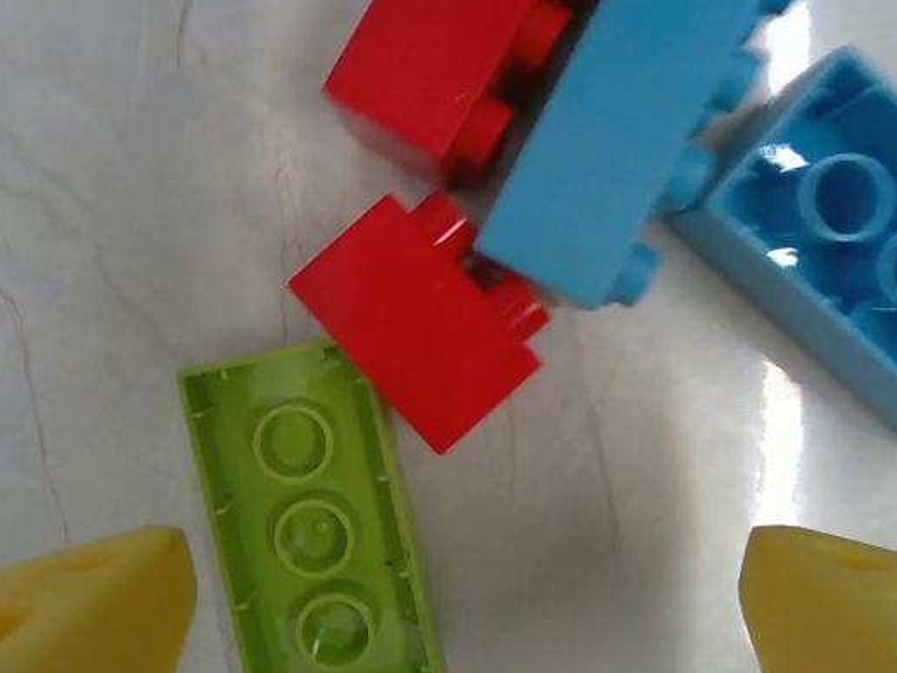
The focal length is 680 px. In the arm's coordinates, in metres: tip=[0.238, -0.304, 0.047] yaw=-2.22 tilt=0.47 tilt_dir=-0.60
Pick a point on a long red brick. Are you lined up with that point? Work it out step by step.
Long red brick: pixel (472, 37)
Going straight down, the gripper lands at: (470, 504)
Error right in the picture ≈ 0.001 m
Error up in the picture ≈ 0.071 m
Picture right, in the arm's axes = (cos(yaw), sin(yaw)) = (cos(-2.22), sin(-2.22)) = (-0.605, -0.797)
Picture up, in the arm's axes = (-sin(yaw), cos(yaw)) = (0.797, -0.605)
Move = error right × picture right + error up × picture up = 0.001 × (-0.605, -0.797) + 0.071 × (0.797, -0.605) = (0.056, -0.044) m
Goal = tip + move = (0.238, -0.304) + (0.056, -0.044) = (0.294, -0.348) m
Distance to move = √(0.056² + (-0.044)²) = 0.071 m
Lined up (within 0.02 m)? 0.071 ≥ 0.02, so no
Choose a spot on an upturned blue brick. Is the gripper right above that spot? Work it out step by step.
Upturned blue brick: pixel (887, 262)
Going straight down, the gripper lands at: (470, 504)
Error right in the picture ≈ 0.061 m
Error up in the picture ≈ 0.042 m
Picture right, in the arm's axes = (cos(yaw), sin(yaw)) = (cos(-2.22), sin(-2.22)) = (-0.605, -0.797)
Picture up, in the arm's axes = (-sin(yaw), cos(yaw)) = (0.797, -0.605)
Move = error right × picture right + error up × picture up = 0.061 × (-0.605, -0.797) + 0.042 × (0.797, -0.605) = (-0.003, -0.074) m
Goal = tip + move = (0.238, -0.304) + (-0.003, -0.074) = (0.235, -0.378) m
Distance to move = √((-0.003)² + (-0.074)²) = 0.074 m
Lined up (within 0.02 m)? 0.074 ≥ 0.02, so no
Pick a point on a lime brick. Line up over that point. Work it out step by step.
Lime brick: pixel (308, 556)
Going straight down, the gripper lands at: (470, 504)
Error right in the picture ≈ -0.028 m
Error up in the picture ≈ -0.006 m
Picture right, in the arm's axes = (cos(yaw), sin(yaw)) = (cos(-2.22), sin(-2.22)) = (-0.605, -0.797)
Picture up, in the arm's axes = (-sin(yaw), cos(yaw)) = (0.797, -0.605)
Move = error right × picture right + error up × picture up = -0.028 × (-0.605, -0.797) + (-0.006) × (0.797, -0.605) = (0.012, 0.026) m
Goal = tip + move = (0.238, -0.304) + (0.012, 0.026) = (0.250, -0.278) m
Distance to move = √(0.012² + 0.026²) = 0.029 m
Lined up before moving (within 0.02 m)? 0.029 ≥ 0.02, so no
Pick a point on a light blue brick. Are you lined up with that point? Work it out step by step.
Light blue brick: pixel (645, 80)
Going straight down, the gripper lands at: (470, 504)
Error right in the picture ≈ 0.024 m
Error up in the picture ≈ 0.065 m
Picture right, in the arm's axes = (cos(yaw), sin(yaw)) = (cos(-2.22), sin(-2.22)) = (-0.605, -0.797)
Picture up, in the arm's axes = (-sin(yaw), cos(yaw)) = (0.797, -0.605)
Move = error right × picture right + error up × picture up = 0.024 × (-0.605, -0.797) + 0.065 × (0.797, -0.605) = (0.037, -0.058) m
Goal = tip + move = (0.238, -0.304) + (0.037, -0.058) = (0.275, -0.362) m
Distance to move = √(0.037² + (-0.058)²) = 0.069 m
Lined up (within 0.02 m)? 0.069 ≥ 0.02, so no
